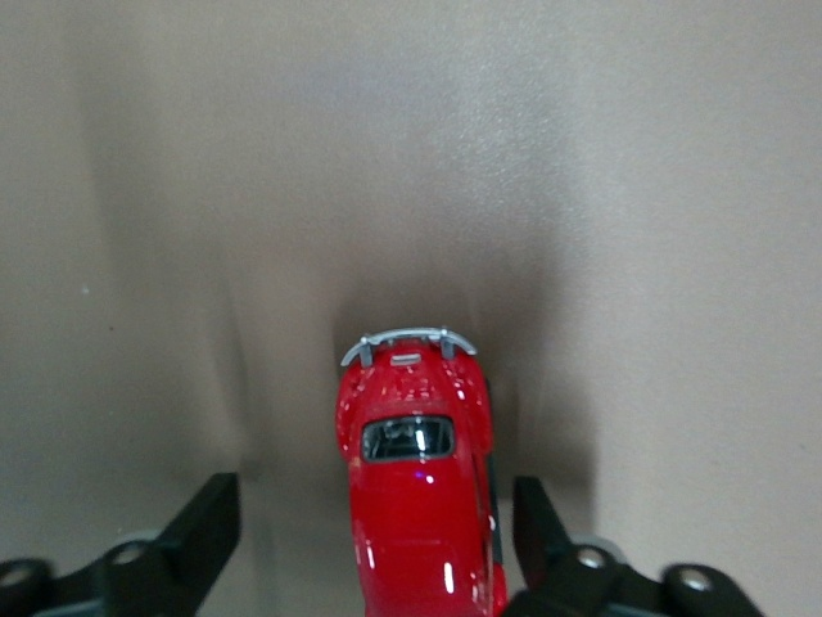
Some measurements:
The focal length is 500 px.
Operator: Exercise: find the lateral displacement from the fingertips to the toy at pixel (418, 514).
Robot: Right by 1.1 cm
